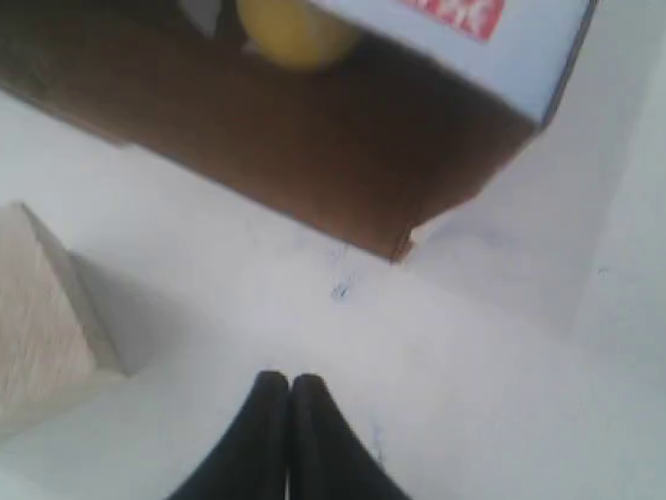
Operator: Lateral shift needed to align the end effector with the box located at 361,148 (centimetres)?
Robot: Estimate: 3.4 centimetres to the right.
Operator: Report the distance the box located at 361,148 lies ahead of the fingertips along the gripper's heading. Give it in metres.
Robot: Roughly 0.162 metres.
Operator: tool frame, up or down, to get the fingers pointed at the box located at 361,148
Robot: Shift up.
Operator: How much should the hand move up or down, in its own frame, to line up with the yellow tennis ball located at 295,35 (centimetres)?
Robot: You'd move 7.4 centimetres up.
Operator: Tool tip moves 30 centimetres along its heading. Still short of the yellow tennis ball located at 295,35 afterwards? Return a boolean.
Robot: false
